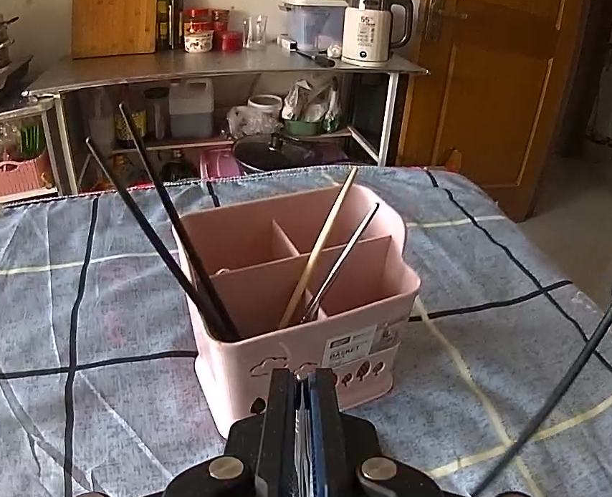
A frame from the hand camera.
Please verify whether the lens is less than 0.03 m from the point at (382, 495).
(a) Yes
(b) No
(b)
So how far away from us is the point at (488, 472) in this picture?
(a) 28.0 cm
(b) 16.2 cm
(a)
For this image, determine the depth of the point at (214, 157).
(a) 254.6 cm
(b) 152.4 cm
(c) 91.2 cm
(b)
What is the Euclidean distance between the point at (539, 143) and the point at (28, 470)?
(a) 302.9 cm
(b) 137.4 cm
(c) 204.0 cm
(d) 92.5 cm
(c)
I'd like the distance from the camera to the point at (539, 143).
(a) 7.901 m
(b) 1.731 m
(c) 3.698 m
(b)
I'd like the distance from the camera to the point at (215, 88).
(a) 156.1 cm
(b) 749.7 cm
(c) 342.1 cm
(a)
